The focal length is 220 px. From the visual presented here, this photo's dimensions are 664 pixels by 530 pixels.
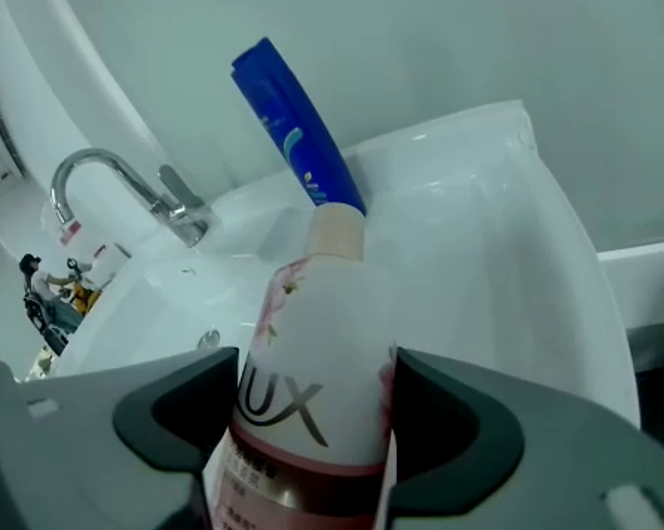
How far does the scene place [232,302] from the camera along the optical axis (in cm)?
36.2

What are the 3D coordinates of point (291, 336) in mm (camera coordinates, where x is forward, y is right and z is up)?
(68, -12, -22)

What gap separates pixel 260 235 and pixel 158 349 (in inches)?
17.15

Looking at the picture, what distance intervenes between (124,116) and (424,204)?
2.496 feet

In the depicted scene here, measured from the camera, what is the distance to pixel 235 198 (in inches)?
12.50

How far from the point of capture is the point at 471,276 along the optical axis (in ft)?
0.448

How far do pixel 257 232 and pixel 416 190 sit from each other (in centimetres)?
20.3

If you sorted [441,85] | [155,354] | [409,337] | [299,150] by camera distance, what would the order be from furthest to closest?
1. [155,354]
2. [441,85]
3. [299,150]
4. [409,337]

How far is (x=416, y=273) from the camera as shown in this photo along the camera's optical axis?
16.1 cm

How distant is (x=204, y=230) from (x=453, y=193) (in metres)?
0.405

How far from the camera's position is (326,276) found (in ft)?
0.244

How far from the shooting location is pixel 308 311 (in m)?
0.070

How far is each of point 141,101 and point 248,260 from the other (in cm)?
56.3

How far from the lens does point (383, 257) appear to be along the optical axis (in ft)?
0.609

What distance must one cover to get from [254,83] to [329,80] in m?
0.208

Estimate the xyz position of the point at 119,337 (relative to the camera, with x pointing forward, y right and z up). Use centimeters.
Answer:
(43.0, -53.9, -20.4)

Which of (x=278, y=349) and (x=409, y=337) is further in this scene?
(x=409, y=337)

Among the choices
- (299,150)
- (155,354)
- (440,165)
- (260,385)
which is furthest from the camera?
(155,354)

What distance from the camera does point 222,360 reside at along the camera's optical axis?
2.75 inches

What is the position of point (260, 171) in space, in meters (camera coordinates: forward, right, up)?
(0.447, -0.155, 0.203)

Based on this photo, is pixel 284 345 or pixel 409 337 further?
pixel 409 337

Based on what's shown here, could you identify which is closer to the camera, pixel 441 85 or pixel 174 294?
pixel 441 85

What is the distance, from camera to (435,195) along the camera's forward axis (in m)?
0.194
